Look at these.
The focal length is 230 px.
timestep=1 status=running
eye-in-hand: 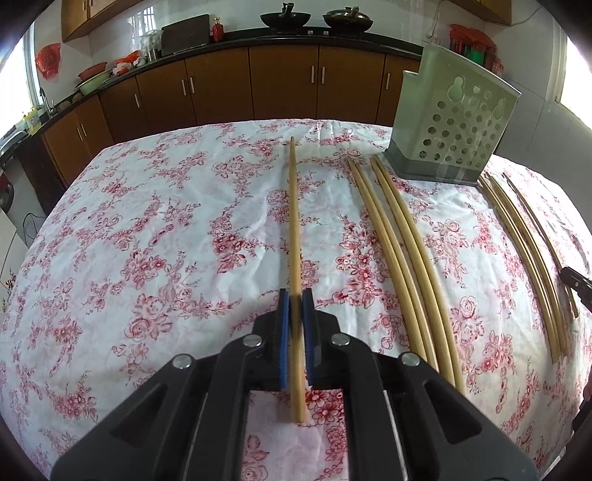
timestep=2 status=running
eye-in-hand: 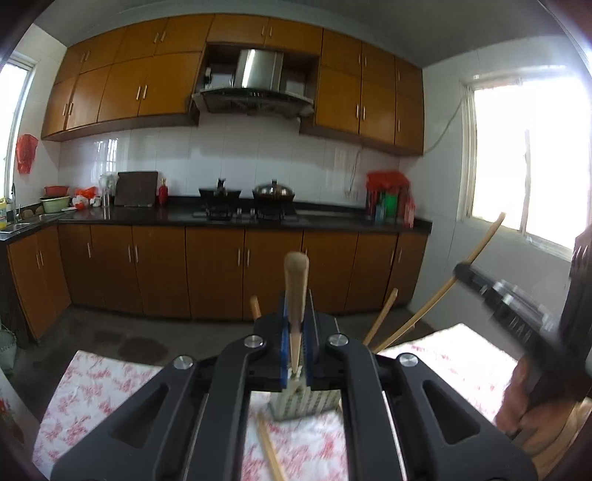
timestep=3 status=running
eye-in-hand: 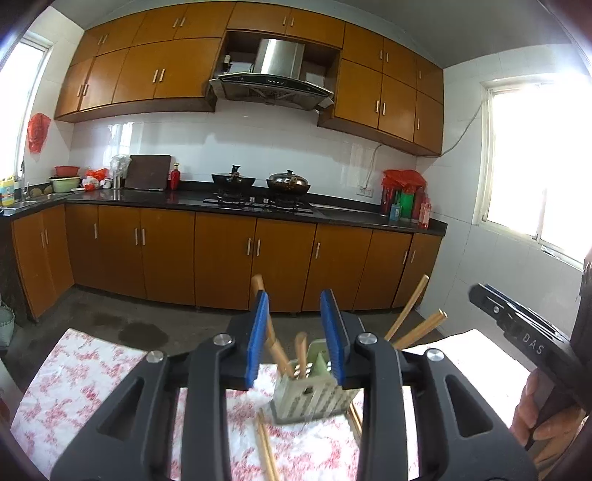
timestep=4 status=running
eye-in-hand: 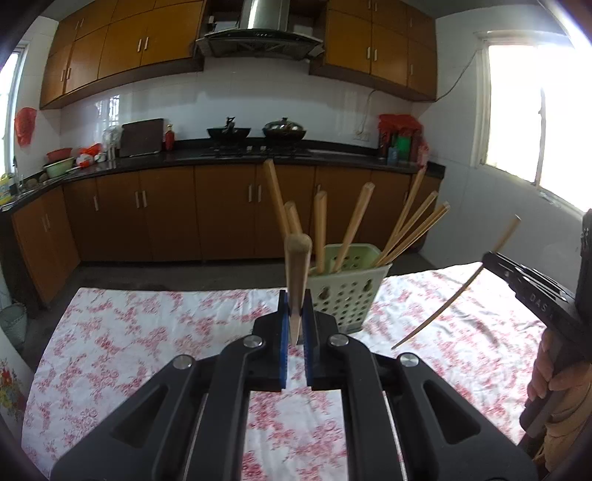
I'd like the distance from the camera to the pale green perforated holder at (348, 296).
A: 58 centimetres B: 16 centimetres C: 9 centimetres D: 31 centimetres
D: 31 centimetres
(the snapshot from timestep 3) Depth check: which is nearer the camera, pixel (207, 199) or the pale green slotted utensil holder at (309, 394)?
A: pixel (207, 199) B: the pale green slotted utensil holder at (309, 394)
B: the pale green slotted utensil holder at (309, 394)
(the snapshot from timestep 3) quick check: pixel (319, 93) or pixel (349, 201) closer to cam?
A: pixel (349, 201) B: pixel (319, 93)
B: pixel (319, 93)
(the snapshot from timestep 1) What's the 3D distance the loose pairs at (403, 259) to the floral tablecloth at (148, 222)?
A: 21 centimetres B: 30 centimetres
A: 21 centimetres
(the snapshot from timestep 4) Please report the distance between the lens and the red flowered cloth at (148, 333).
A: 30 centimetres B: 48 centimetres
A: 30 centimetres
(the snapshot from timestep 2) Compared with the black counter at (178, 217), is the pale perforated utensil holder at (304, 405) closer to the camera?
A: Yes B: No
A: Yes
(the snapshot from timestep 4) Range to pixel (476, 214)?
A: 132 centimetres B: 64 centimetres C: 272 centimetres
A: 132 centimetres
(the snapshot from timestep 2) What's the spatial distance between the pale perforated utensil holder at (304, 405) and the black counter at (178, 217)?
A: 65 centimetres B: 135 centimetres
B: 135 centimetres
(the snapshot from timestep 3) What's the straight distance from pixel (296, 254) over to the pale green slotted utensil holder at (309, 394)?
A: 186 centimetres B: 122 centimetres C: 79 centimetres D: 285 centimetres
B: 122 centimetres
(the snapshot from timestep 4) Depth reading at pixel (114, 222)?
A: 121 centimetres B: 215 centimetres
A: 121 centimetres
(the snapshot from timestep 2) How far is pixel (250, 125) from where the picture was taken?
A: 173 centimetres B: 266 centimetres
A: 173 centimetres
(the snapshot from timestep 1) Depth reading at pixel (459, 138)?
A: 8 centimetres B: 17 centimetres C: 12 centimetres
B: 17 centimetres
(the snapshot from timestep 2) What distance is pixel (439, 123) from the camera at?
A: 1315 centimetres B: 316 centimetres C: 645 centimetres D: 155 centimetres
D: 155 centimetres
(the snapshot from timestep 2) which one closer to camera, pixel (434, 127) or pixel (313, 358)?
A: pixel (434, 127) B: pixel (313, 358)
B: pixel (313, 358)
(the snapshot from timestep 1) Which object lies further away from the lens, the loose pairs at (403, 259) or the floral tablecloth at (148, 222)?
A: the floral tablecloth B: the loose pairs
A: the floral tablecloth
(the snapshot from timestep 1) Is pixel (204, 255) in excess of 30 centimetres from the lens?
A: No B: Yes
A: No
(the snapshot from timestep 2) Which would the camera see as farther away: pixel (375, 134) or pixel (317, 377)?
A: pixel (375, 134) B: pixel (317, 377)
A: pixel (375, 134)
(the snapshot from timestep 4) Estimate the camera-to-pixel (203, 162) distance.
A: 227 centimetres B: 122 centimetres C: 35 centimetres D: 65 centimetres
B: 122 centimetres
